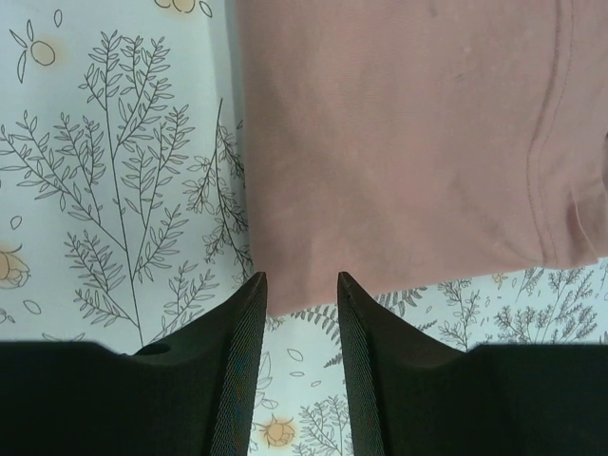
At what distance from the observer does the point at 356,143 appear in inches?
6.66

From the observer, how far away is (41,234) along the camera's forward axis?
160mm

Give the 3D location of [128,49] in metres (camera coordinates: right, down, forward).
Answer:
(-0.072, -0.074, 0.151)

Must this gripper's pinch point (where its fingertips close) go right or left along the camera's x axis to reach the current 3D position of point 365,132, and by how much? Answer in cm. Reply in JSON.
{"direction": "right", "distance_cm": 2.9}

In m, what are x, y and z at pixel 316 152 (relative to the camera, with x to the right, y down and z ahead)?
(0.006, -0.036, 0.167)

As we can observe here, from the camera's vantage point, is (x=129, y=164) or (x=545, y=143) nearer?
(x=129, y=164)

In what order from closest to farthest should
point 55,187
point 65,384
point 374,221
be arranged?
point 65,384
point 55,187
point 374,221

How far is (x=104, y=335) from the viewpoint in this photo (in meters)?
0.180

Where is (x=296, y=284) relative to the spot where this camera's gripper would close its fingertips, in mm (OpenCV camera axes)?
(-2, 8, 42)

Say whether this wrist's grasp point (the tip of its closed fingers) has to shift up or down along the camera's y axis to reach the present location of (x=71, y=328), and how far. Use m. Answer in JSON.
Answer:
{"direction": "down", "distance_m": 0.026}

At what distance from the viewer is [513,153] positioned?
0.637ft

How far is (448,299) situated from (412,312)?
0.087 feet

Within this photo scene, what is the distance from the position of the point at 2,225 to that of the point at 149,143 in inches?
2.73

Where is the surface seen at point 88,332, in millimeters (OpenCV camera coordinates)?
(-103, 48, 177)

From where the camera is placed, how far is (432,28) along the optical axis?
6.51 inches

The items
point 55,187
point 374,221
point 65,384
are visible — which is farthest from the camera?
point 374,221

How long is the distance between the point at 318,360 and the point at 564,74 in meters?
0.198

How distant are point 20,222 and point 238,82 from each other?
0.111 metres

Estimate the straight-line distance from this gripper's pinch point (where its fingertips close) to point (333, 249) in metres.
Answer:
0.043

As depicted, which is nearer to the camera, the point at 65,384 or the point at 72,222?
the point at 65,384

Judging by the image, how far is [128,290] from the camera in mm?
177

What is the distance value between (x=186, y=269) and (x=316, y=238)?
65 mm

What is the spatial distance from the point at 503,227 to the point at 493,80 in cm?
7.7

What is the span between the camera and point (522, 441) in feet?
0.095

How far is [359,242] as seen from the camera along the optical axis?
7.46 inches

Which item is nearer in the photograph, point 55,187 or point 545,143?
point 55,187

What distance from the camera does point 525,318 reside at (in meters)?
0.265
